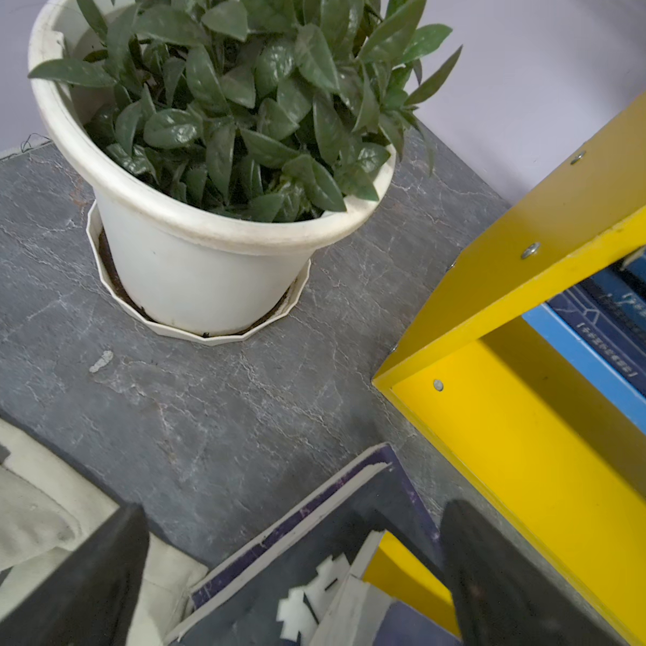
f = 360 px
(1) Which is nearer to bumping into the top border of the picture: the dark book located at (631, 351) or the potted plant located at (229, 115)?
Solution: the potted plant
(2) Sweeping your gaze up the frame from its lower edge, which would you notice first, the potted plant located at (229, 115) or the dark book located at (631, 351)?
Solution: the dark book
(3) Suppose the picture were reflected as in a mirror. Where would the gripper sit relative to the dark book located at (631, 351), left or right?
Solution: right
